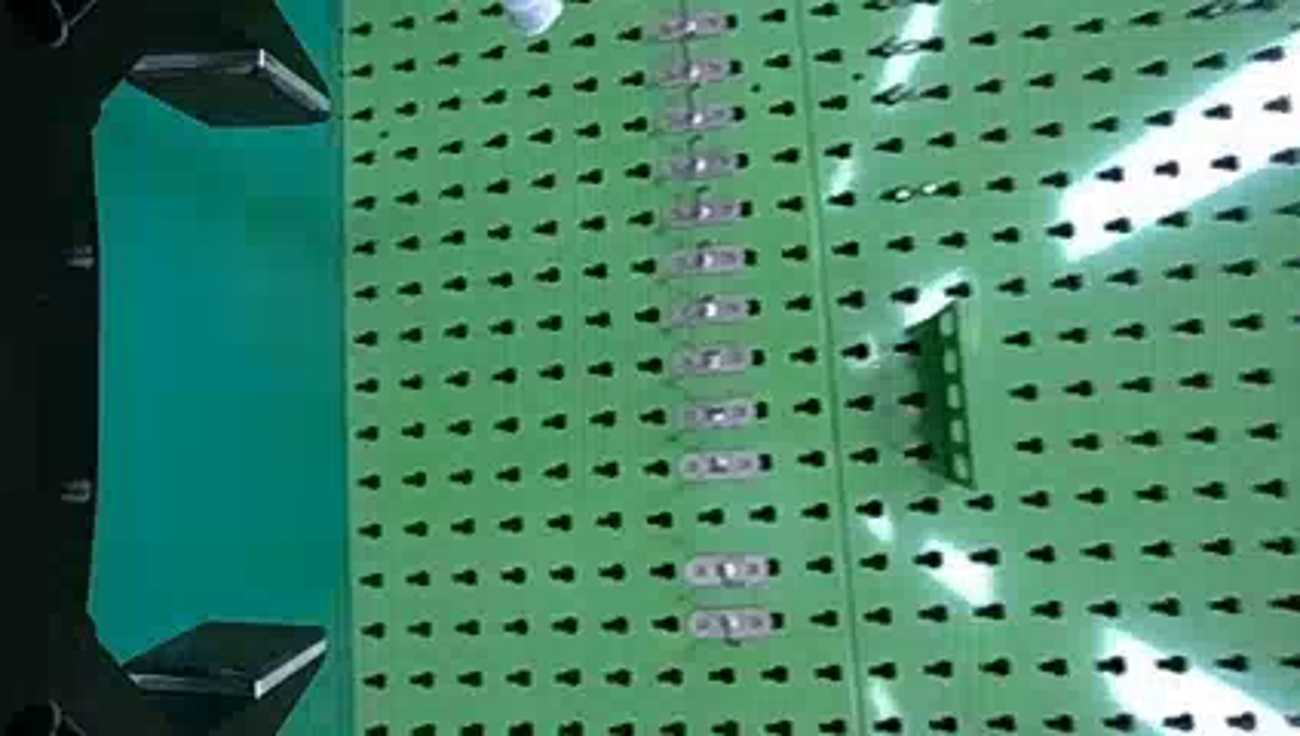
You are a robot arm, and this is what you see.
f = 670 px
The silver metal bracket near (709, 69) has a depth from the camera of 67.3 centimeters.
